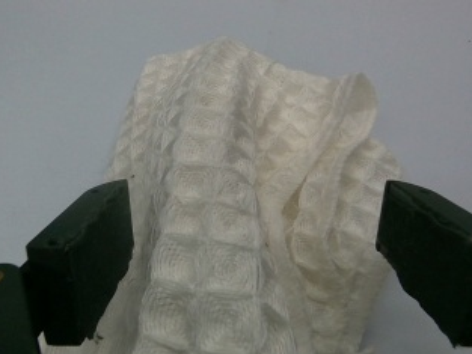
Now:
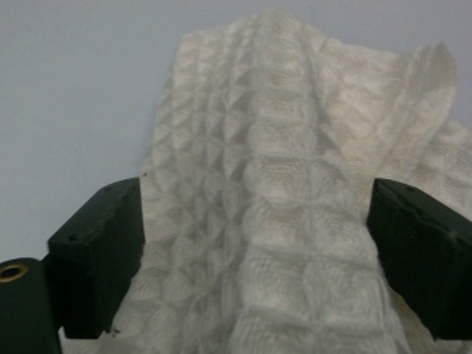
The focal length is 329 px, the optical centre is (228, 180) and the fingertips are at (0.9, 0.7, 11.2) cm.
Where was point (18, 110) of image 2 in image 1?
[1, 122]
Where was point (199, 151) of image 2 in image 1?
[148, 161]
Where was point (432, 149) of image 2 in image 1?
[355, 162]
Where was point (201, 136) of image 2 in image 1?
[149, 148]
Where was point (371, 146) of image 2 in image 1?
[301, 158]
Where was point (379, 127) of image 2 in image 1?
[310, 142]
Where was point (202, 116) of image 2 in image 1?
[152, 131]
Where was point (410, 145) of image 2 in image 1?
[336, 158]
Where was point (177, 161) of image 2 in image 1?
[132, 170]
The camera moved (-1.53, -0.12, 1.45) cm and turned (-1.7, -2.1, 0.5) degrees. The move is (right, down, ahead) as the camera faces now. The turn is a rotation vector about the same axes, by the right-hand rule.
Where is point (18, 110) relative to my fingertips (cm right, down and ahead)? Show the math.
Match in image 1: (1, 122)
Lens distortion: small
Corrected for the turn = (1, 122) rotated by (1.7, 2.1, -0.5) degrees = (17, 115)
Parallax in y = 115 - 110 = 5 px, too small to triangulate
Estimated depth ≈ 17.1 cm
Right of the camera = (x - centre x) · depth / focal length = (18 - 228) · 17.1 / 329 = -10.9 cm
Down from the camera = (y - centre y) · depth / focal length = (110 - 180) · 17.1 / 329 = -3.6 cm
Offset = (right, down, depth) - fingertips = (-10.9, -3.6, 17.1) - (0.9, 0.7, 11.2) = (-11.8, -4.3, 5.9) cm
Between the fingers? no
